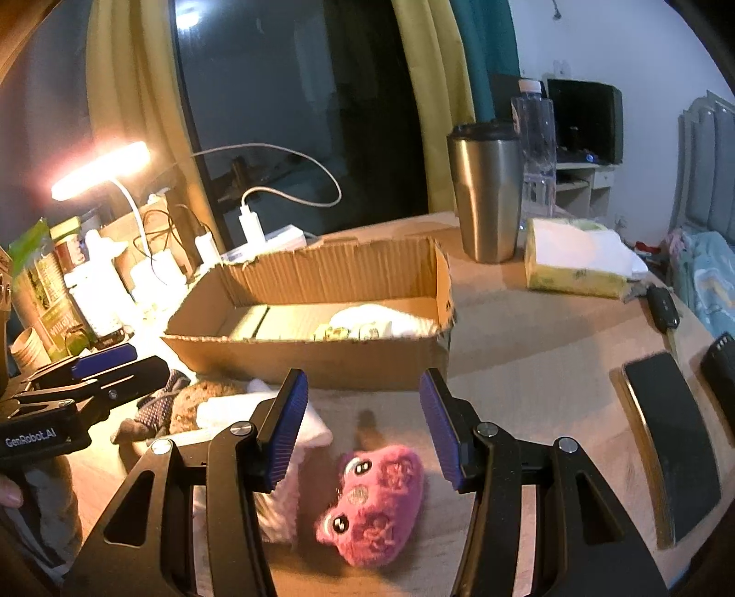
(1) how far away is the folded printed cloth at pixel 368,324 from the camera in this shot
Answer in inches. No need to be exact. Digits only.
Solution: 9
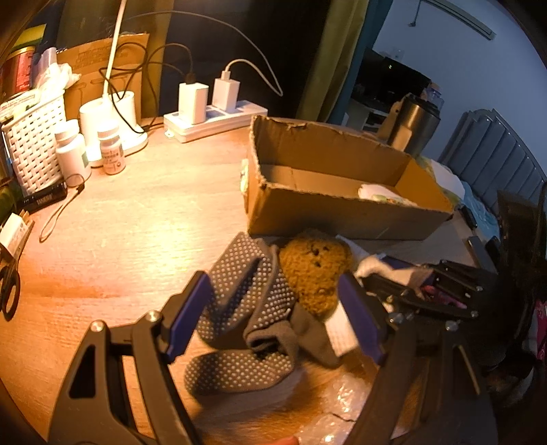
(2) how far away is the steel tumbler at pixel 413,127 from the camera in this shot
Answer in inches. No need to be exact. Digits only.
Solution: 12
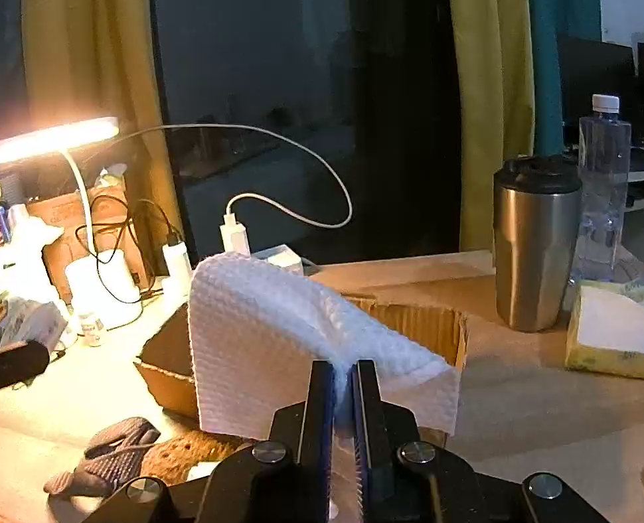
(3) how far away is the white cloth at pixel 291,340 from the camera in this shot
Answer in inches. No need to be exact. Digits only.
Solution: 5
